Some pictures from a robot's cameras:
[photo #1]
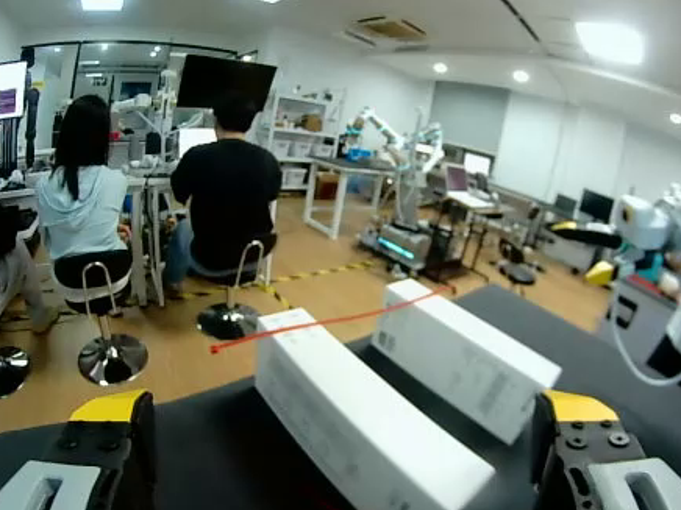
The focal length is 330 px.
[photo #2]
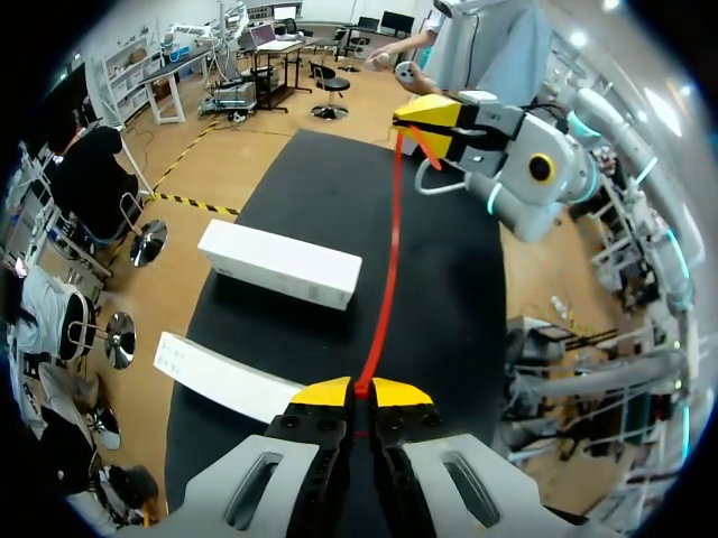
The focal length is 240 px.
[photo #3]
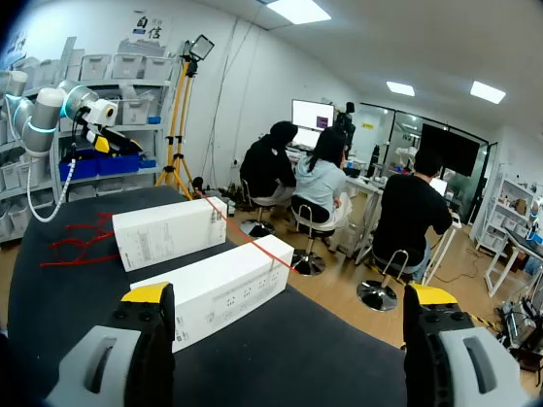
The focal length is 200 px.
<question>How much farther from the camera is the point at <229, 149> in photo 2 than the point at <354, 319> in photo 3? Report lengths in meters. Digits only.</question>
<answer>0.40</answer>
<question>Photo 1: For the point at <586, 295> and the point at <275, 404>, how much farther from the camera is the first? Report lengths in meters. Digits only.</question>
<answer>2.76</answer>
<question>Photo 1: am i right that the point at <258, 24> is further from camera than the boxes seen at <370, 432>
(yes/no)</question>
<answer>yes</answer>
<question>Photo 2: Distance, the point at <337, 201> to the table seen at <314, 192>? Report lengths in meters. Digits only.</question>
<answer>0.07</answer>
